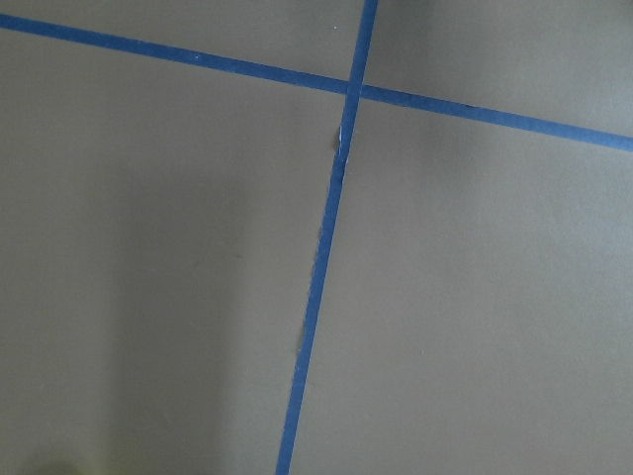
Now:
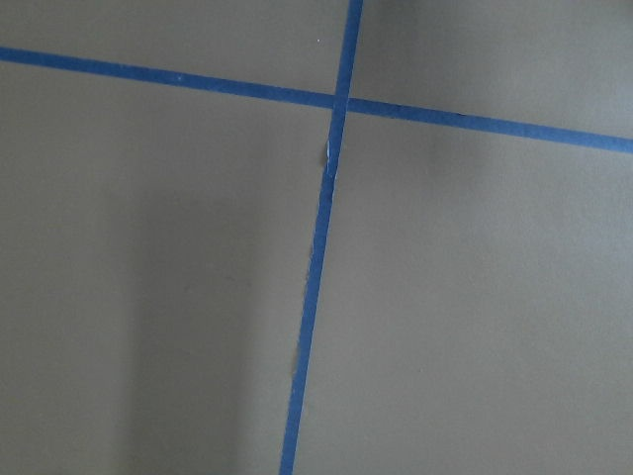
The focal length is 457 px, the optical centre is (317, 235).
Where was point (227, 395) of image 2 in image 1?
[233, 371]
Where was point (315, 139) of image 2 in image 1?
[328, 123]
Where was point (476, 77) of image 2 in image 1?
[485, 71]
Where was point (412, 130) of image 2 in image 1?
[423, 118]
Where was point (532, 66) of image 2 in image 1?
[539, 63]
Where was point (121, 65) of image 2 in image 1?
[138, 42]
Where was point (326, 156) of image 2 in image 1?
[339, 141]
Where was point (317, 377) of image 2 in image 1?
[322, 356]
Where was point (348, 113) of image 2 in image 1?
[361, 99]
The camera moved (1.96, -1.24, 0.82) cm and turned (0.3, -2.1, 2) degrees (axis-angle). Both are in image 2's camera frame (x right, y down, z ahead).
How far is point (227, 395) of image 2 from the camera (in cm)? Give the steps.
Same point in image 1: (233, 371)
Lens distortion: small
Without the rotation = (233, 371) rotated by (-0.3, 2.1, -2) degrees = (255, 375)
Disparity in x = 255 − 227 = 28 px
Pixels from centre = 255 − 317 = -62 px
Depth = (focal length × move right − pixels from centre × move ahead) / disparity = (457 × 1.96 − (-62) × 0.82) / 28 = (895.72 − (-50.84)) / 28 = 946.56 / 28 = 33.8 cm
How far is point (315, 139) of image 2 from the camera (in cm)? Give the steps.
Same point in image 1: (328, 123)
Lens distortion: small
Without the rotation = (328, 123) rotated by (-0.3, 2.1, -2) degrees = (341, 125)
Disparity in x = 341 − 315 = 26 px
Pixels from centre = 341 − 317 = 24 px
Depth = (focal length × move right − pixels from centre × move ahead) / disparity = (457 × 1.96 − 24 × 0.82) / 26 = (895.72 − 19.68) / 26 = 876.04 / 26 = 33.7 cm
